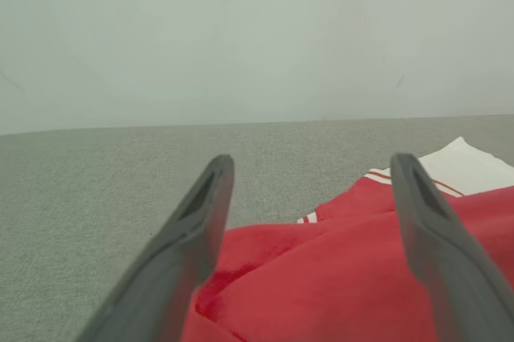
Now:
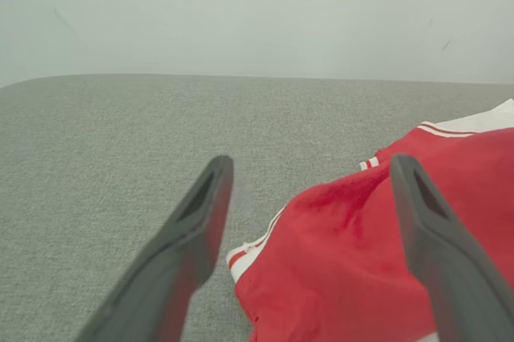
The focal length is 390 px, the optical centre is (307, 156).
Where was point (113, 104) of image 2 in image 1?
[51, 168]
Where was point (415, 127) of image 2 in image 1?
[362, 176]
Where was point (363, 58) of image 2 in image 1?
[318, 96]
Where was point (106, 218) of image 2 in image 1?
[31, 307]
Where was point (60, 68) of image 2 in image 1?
[4, 124]
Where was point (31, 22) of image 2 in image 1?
out of view
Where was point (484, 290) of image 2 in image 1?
on the gripper
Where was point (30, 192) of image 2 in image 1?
out of view
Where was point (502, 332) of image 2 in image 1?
on the gripper
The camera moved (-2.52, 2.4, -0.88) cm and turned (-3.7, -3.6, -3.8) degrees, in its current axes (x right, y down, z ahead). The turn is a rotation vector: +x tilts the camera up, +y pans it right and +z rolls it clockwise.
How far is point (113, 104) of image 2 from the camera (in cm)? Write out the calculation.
Same point in image 1: (51, 168)
Lens distortion: too large to triangulate
Estimated depth ≈ 38.7 cm
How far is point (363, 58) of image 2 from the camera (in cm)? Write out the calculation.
Same point in image 1: (318, 96)
Lens distortion: small
Corrected for the turn = (318, 96) rotated by (3.7, 3.6, 3.8) degrees = (348, 71)
Parallax in x = 348 − 363 = -15 px
Pixels from centre = 348 − 307 = 41 px
Depth = (focal length × move right − pixels from centre × move ahead) ÷ parallax = (390 × (-2.52) − 41 × (-0.88)) ÷ (-15) = (-982.8 − (-36.08)) ÷ (-15) = -946.72 ÷ (-15) = 63.1 cm
